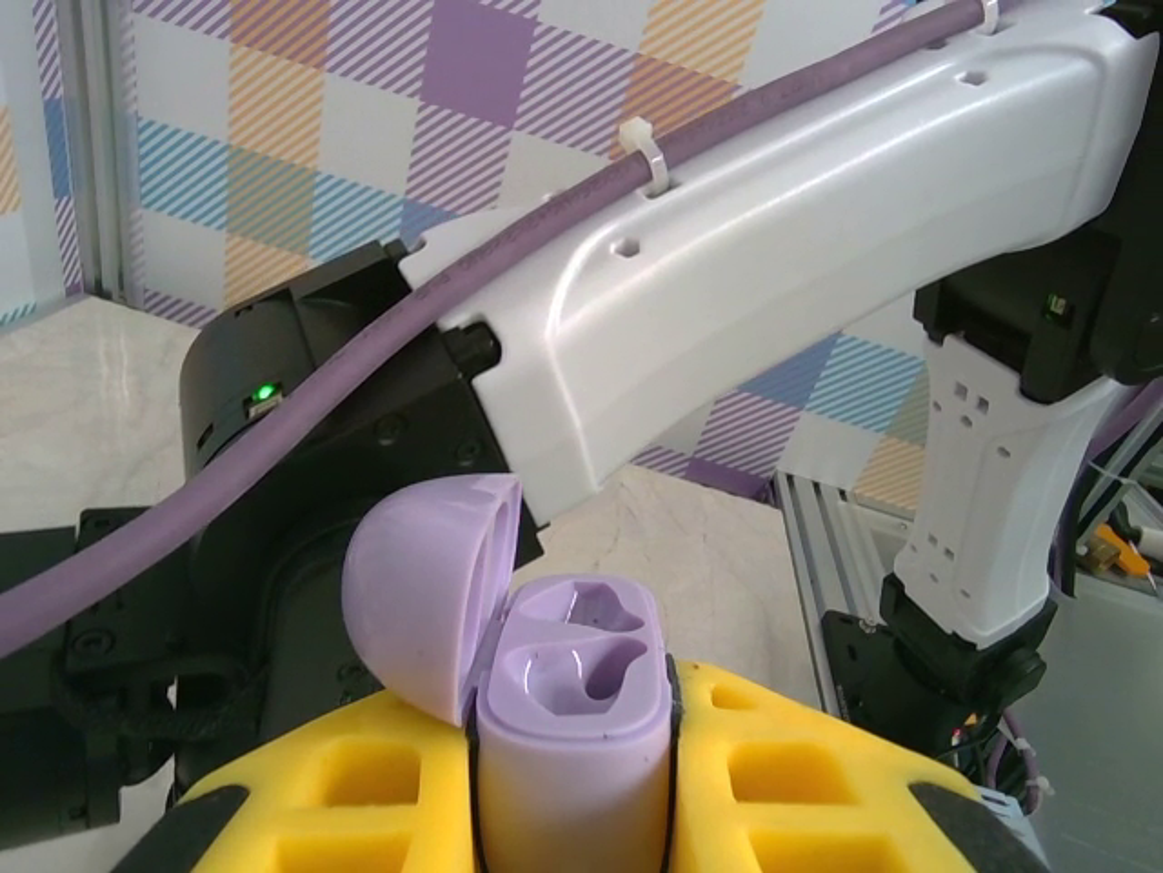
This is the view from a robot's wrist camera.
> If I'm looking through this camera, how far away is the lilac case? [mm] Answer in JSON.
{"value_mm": 75}
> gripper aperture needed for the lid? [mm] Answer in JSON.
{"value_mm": 18}
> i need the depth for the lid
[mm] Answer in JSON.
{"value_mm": 69}
